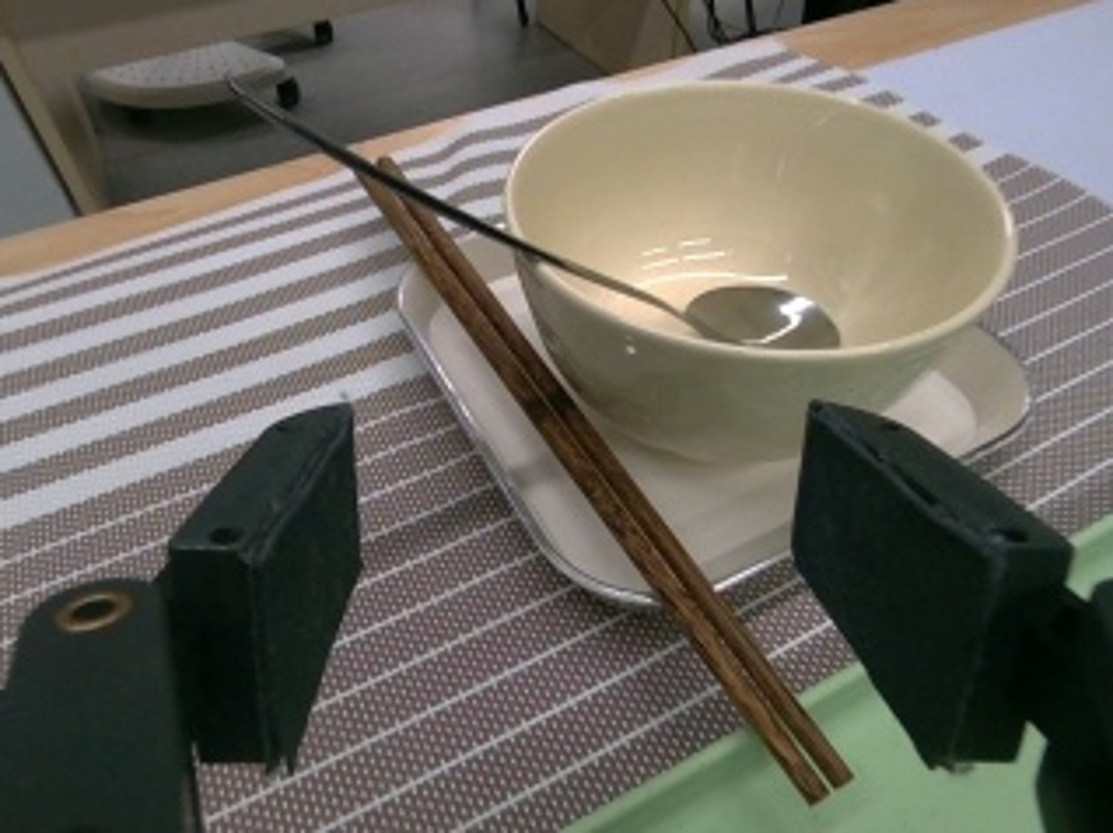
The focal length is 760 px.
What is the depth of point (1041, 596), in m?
0.062
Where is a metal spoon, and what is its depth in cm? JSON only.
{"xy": [743, 316], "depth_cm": 22.9}
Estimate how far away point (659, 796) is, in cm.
15.0
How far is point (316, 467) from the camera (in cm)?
9.0
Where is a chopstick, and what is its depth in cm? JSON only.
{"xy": [698, 610], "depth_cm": 16.2}
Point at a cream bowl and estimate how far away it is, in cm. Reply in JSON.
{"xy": [698, 187], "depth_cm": 23.5}
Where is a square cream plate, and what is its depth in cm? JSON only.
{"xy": [726, 505], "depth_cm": 20.2}
